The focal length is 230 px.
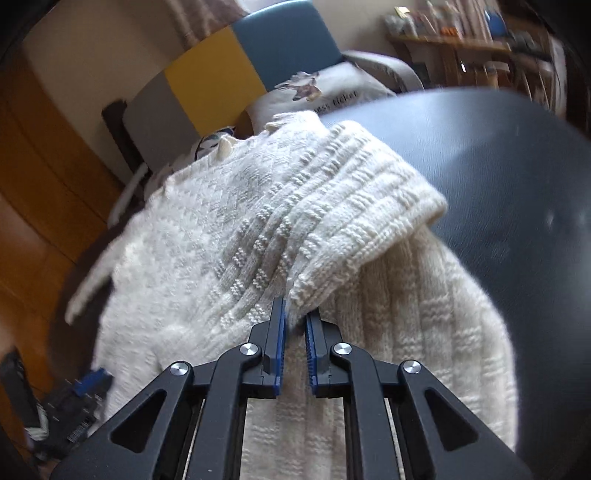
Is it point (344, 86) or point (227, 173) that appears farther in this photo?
point (344, 86)

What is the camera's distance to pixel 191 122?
0.91 metres

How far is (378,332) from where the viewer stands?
0.11 meters

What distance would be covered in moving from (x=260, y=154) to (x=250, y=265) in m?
0.15

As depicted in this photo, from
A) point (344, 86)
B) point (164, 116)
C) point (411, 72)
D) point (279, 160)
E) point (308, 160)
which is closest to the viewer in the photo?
point (308, 160)

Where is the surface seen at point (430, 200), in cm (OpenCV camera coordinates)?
(7.7, -2.5, 10.5)

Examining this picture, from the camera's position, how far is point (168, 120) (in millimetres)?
893

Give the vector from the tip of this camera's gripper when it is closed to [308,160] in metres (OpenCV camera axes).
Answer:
(0.014, -0.108, 0.048)

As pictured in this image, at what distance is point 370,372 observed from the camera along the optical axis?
0.07 meters

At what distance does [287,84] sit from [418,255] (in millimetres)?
916

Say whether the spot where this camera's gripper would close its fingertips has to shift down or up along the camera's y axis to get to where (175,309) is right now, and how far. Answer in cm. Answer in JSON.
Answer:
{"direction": "down", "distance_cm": 2.9}

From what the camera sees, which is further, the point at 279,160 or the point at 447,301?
the point at 279,160

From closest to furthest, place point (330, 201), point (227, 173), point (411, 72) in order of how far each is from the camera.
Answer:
point (330, 201) < point (227, 173) < point (411, 72)

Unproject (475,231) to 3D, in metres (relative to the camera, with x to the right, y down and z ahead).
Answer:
(0.150, -0.012, 0.139)

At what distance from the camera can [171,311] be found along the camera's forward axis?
20.7 cm

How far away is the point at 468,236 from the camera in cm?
14.0

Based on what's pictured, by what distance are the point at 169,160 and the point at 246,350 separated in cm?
125.5

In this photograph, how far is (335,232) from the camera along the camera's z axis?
11.7 cm

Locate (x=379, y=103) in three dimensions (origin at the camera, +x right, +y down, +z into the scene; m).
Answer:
(0.152, -0.244, 0.312)

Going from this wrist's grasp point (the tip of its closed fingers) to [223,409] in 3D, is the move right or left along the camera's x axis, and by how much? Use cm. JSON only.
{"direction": "left", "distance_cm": 2.0}

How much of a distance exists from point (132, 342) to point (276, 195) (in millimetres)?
244

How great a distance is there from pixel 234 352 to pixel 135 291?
0.28 meters

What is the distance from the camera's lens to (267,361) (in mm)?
76

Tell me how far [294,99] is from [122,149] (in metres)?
1.08

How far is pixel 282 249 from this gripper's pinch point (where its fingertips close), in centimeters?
4.0

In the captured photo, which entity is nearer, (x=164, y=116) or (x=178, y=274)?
(x=178, y=274)

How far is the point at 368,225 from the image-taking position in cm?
10.9
